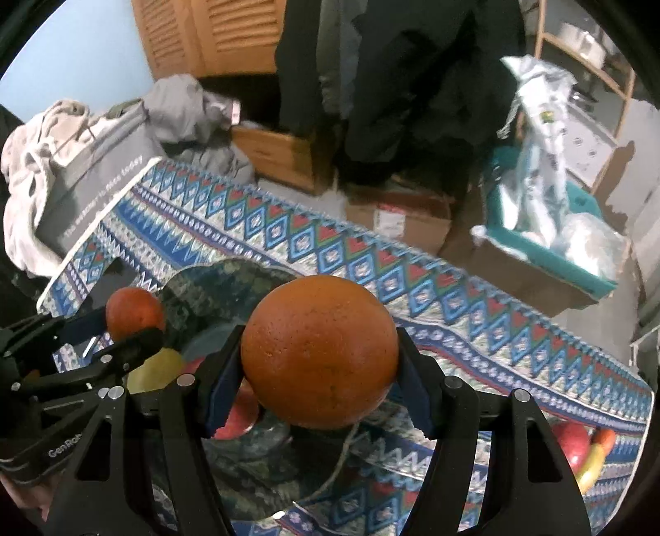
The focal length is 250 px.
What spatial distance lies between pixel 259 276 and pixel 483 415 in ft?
0.794

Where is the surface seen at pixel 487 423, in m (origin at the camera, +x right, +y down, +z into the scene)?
(0.054, 0.051, 0.057)

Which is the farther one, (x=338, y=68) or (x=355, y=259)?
(x=338, y=68)

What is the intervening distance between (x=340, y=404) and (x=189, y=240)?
1.021 feet

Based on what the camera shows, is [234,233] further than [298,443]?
Yes

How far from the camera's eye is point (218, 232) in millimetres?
315

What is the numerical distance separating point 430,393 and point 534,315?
25.1 centimetres

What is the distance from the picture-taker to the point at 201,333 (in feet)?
0.833

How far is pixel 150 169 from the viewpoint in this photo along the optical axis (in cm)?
38.7

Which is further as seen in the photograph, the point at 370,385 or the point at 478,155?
the point at 478,155

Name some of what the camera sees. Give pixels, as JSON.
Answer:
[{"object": "teal bin", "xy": [549, 251]}]

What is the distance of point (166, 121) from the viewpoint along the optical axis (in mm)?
524

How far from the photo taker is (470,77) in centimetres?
29.5

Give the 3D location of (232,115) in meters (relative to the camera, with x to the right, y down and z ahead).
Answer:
(-0.295, -0.518, 0.726)

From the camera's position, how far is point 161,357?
0.624 ft

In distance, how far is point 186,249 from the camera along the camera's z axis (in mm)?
312

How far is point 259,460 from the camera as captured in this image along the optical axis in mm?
178

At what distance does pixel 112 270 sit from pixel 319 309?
14.68 inches
